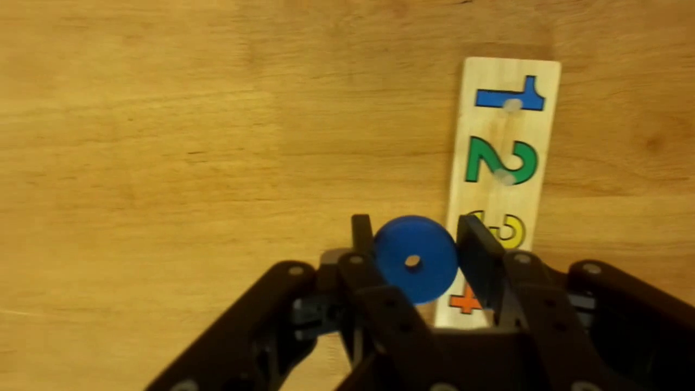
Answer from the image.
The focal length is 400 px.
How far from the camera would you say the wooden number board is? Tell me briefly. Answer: Somewhere near 0.239 m.
